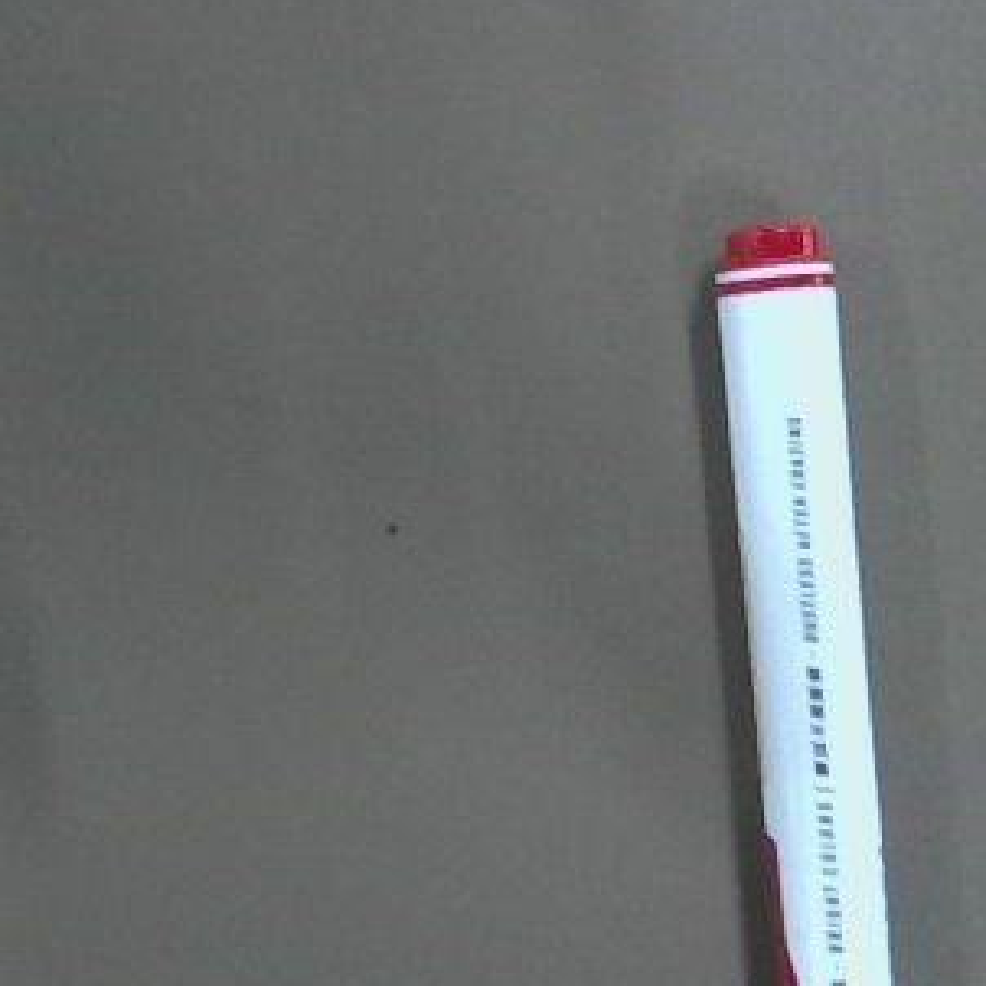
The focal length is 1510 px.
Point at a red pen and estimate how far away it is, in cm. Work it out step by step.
Position in the image: (781, 341)
Opposite edges: (756, 708), (867, 698)
Apparent size = sqrt((867 - 756)**2 + (708 - 698)**2) = 111 px
Real size ~ 1.5 cm
Distance = focal length * real size / apparent size = 1510 * 1.5 / 111 = 20.4 cm
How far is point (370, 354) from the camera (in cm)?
21.0
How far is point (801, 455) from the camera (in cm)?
19.8
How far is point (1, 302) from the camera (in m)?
0.210
